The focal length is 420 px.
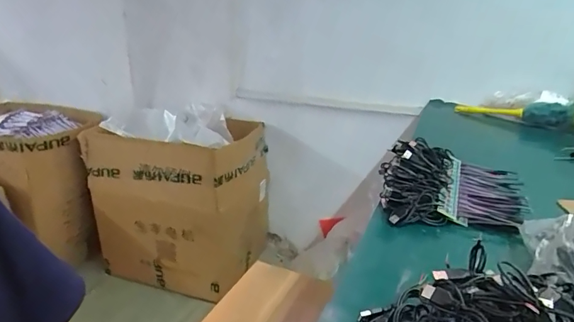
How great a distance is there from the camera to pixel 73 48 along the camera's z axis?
1947 mm

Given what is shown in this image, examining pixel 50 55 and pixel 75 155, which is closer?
pixel 75 155

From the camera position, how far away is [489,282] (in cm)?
39.2

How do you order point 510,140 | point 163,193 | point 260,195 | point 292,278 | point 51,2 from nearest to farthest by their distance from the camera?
point 292,278 < point 510,140 < point 163,193 < point 260,195 < point 51,2

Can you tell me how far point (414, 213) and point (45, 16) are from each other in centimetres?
193.0

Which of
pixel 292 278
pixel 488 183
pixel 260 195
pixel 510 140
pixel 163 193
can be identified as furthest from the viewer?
pixel 260 195

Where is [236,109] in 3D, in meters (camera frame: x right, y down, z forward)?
(-0.198, -0.203, 1.667)

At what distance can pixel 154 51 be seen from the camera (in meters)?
1.842

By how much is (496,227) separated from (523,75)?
587 mm

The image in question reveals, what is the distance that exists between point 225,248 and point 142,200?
1.072 feet

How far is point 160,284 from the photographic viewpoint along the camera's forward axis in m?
1.540

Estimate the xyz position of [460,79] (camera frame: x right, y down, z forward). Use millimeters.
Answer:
(432, -203, 1048)

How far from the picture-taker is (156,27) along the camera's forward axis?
70.49 inches

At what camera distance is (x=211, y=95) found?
1.754m

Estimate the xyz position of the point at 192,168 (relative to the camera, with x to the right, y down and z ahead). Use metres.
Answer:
(-0.309, 0.026, 1.373)

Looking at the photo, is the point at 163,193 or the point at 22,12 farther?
the point at 22,12

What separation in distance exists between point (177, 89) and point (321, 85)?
0.776 metres

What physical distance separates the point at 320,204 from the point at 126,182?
0.718 metres

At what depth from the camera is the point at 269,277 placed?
2.854ft

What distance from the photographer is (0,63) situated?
6.536ft

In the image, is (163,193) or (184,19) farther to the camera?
(184,19)

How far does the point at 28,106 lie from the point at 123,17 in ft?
1.765

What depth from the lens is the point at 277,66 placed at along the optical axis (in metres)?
1.472
